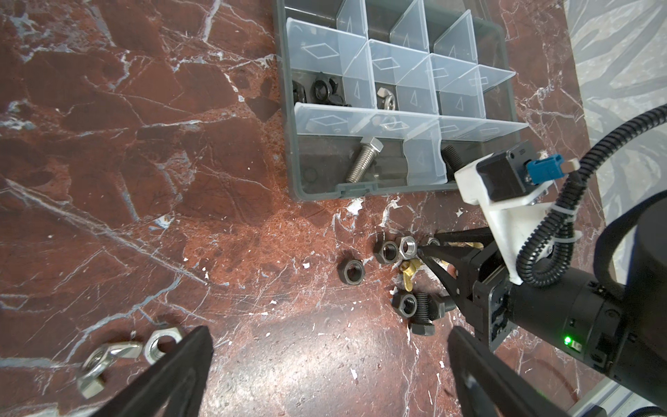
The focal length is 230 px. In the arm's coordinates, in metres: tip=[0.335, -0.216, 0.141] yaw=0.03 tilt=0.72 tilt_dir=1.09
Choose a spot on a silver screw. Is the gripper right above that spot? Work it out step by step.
Silver screw: at (371, 144)
Spot straight below the gripper: (273, 288)
Offset right in the picture ≈ 0.090 m
Offset up in the picture ≈ 0.131 m
Picture right, in the arm's axes = (cos(yaw), sin(yaw)) = (cos(0.03), sin(0.03)) = (1.000, 0.030)
Picture up, in the arm's axes = (-sin(yaw), cos(yaw)) = (-0.030, 1.000)
Move = offset right × picture right + offset up × picture up = 0.090 × (1.000, 0.030) + 0.131 × (-0.030, 1.000) = (0.086, 0.134) m
New position = tip + move = (0.335, -0.216) + (0.086, 0.134) = (0.421, -0.082) m
Distance to move = √(0.086² + 0.134²) = 0.159 m
Lined up (within 0.02 m)? 0.159 ≥ 0.02, so no
